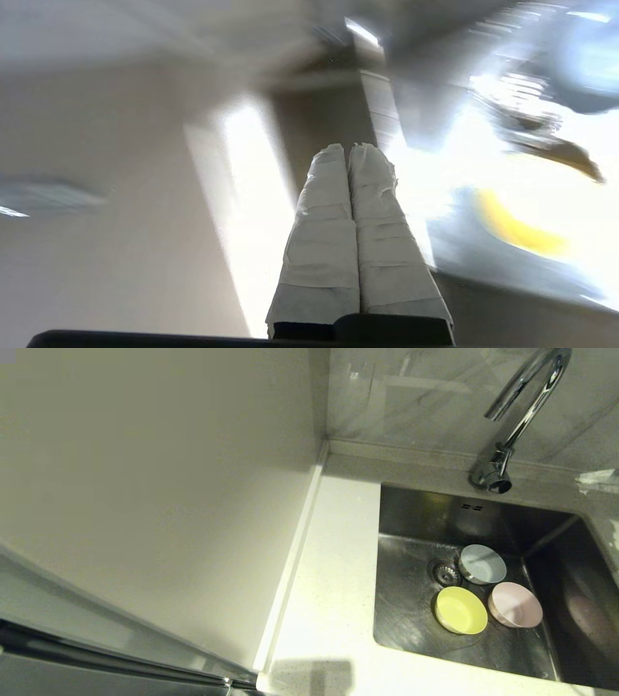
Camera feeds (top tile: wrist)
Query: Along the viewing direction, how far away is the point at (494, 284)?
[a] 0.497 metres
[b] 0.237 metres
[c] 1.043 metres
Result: [a] 0.497 metres
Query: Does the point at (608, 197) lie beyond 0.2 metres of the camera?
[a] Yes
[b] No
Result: [a] Yes
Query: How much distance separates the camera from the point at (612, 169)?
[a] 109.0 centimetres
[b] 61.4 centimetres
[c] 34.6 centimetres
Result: [c] 34.6 centimetres
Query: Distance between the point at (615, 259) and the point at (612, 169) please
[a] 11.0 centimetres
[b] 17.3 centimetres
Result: [a] 11.0 centimetres
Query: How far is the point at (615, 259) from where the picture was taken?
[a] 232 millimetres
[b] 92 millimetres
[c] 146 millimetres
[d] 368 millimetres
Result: [d] 368 millimetres
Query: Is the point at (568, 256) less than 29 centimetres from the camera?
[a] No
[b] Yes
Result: [a] No
